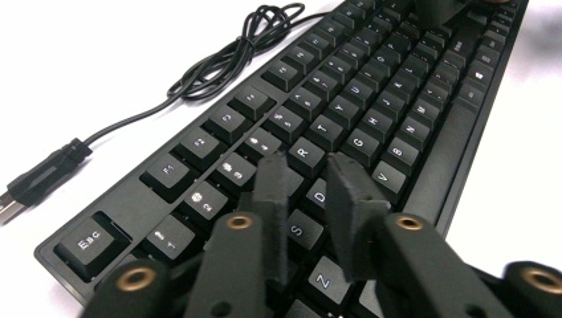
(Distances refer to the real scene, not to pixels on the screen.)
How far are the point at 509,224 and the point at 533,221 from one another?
0.015 meters

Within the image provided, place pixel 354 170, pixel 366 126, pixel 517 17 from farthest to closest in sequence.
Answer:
pixel 517 17, pixel 366 126, pixel 354 170

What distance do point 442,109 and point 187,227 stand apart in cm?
15.5

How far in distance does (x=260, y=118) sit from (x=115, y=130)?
3.13 inches

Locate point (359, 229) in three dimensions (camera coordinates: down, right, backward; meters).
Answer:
(0.018, 0.021, -0.073)

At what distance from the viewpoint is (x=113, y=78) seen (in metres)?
0.176

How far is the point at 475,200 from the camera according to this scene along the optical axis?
0.155 metres

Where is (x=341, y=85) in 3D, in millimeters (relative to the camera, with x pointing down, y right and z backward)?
(-43, 36, -169)

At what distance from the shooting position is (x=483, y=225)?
0.147 m

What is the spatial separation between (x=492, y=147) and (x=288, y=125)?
0.443 ft

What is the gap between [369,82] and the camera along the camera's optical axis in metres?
0.171

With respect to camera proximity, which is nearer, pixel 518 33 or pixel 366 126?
pixel 366 126

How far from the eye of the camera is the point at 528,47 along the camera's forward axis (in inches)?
10.03

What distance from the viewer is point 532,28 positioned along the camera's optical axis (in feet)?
0.905

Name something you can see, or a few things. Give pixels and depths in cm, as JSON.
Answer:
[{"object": "USB plug", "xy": [40, 178], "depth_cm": 12.5}]

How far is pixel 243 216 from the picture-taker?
2.82 inches

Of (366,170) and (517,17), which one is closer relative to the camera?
(366,170)

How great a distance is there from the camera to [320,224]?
11.9 centimetres
